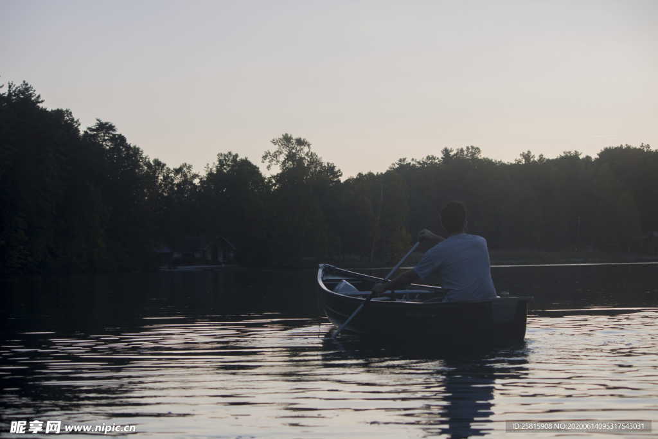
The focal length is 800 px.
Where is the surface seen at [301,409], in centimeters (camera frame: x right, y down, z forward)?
(-28, 192, 812)

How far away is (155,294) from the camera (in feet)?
109

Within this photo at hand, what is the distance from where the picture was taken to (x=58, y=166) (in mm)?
71875

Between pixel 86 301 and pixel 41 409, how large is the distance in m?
21.5

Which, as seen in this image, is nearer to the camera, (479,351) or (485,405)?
(485,405)

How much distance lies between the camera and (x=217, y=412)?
7.96 m

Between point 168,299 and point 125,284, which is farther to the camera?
point 125,284

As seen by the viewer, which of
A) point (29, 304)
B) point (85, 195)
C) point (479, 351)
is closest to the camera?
point (479, 351)

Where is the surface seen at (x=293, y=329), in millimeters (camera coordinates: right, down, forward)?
(-716, 2248, 16422)

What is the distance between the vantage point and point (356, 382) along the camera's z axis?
9.73 meters

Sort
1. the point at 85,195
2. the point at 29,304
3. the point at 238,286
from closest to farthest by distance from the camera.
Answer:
the point at 29,304, the point at 238,286, the point at 85,195

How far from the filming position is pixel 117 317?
20844 mm

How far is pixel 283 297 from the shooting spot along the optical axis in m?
29.1

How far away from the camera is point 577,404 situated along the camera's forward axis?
8.11 m

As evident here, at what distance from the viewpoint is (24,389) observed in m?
9.43

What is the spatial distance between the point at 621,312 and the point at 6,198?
55.0m

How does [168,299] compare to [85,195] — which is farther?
[85,195]

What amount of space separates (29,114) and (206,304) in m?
51.4

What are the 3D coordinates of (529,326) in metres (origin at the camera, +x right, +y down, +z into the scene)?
(3.99, 2.13, 16.02)

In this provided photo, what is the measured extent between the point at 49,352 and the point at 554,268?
6034cm

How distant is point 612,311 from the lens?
64.1ft

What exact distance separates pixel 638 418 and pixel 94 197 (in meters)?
73.8

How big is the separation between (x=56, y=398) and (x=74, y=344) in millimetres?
5731
